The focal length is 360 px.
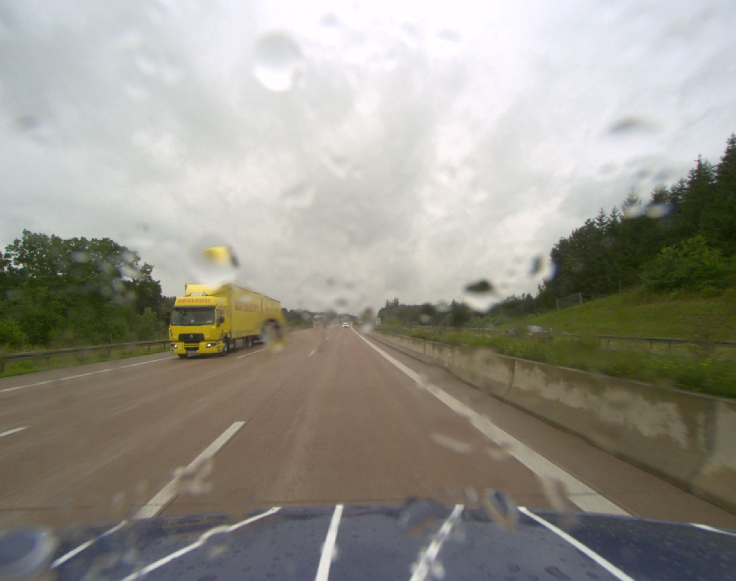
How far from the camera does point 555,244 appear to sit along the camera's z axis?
65036 millimetres

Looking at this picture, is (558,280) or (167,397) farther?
(558,280)

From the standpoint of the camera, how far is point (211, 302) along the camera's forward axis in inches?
682

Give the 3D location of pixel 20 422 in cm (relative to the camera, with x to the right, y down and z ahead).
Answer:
(-650, 246, 590)

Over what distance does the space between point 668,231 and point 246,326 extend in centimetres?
5335

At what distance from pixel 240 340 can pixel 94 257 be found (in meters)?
47.0

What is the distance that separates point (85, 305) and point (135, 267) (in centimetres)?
1995

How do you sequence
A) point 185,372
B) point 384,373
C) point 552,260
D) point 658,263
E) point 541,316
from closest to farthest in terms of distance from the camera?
point 384,373 < point 185,372 < point 658,263 < point 541,316 < point 552,260

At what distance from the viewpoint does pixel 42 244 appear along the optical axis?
43.6m

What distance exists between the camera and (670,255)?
135 ft

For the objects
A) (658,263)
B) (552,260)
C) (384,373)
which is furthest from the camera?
(552,260)

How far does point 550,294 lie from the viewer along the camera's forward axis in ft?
215

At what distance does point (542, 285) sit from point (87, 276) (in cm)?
7774

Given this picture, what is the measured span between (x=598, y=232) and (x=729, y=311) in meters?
30.8

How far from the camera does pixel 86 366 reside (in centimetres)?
1516

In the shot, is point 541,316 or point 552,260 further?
point 552,260

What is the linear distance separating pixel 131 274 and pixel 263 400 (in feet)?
176

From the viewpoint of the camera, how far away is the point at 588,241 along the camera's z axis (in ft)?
205

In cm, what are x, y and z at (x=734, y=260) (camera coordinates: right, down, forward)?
(3401, -247, 3680)

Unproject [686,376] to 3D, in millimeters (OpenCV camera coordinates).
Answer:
(3640, 1021, 4344)

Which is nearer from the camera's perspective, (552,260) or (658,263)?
(658,263)

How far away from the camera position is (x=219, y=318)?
59.3 ft

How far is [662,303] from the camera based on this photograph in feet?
127
